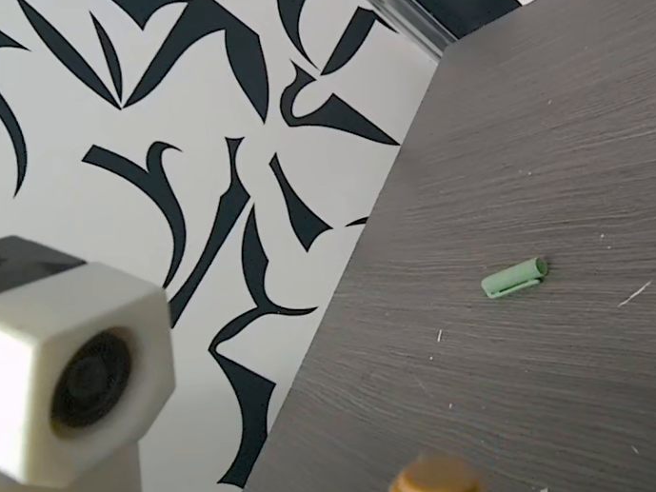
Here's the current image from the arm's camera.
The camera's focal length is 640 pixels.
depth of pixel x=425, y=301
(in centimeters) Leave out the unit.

55.9

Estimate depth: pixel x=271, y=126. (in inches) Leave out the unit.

31.3

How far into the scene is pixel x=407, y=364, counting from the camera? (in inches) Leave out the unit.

21.1

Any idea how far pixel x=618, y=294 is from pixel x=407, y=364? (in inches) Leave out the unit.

8.4

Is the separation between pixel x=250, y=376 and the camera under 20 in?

nope

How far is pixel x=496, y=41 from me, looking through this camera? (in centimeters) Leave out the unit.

69.6

